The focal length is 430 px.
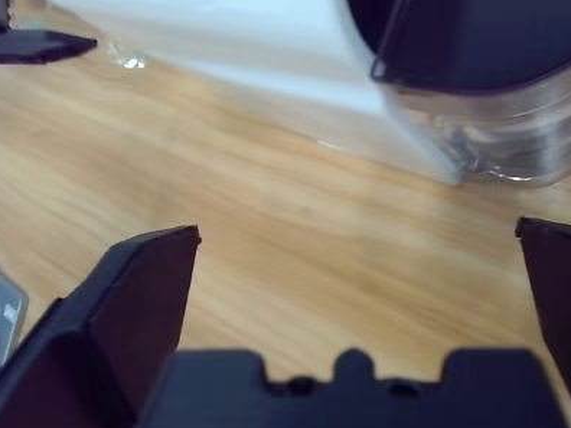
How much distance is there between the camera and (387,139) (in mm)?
213

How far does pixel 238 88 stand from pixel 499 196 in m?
0.18

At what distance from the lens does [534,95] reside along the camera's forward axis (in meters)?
0.12

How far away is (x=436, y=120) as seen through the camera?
0.548ft

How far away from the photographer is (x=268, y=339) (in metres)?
0.36

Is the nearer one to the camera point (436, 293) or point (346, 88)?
point (346, 88)

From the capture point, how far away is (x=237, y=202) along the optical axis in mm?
398

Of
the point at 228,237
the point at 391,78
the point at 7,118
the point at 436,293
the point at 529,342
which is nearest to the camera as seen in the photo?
the point at 391,78

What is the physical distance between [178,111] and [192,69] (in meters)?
0.20

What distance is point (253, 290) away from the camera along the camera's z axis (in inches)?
14.72

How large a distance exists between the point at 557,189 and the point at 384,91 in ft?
0.55

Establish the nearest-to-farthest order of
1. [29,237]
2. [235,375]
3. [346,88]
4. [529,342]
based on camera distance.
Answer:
[235,375] → [346,88] → [529,342] → [29,237]

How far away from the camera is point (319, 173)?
0.35 meters

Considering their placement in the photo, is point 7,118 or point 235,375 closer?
point 235,375

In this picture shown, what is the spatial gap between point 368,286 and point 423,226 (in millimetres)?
60

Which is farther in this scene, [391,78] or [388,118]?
[388,118]

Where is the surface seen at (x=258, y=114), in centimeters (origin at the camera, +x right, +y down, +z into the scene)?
(-2.2, -8.7, 39.3)

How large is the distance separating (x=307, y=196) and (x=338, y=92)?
0.610 ft

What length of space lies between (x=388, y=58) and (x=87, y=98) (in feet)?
1.61

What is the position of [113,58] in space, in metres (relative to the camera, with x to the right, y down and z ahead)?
(-0.191, -0.174, 0.533)

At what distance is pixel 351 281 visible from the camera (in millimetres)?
321

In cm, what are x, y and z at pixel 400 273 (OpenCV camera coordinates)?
(8.2, 4.3, 30.0)

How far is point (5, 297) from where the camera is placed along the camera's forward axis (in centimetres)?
57.7
